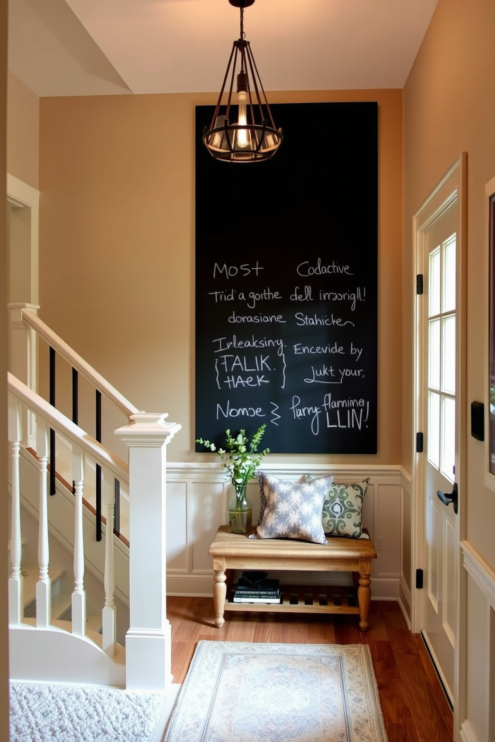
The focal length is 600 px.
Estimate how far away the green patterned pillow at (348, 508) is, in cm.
329.9
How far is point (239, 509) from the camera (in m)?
3.41
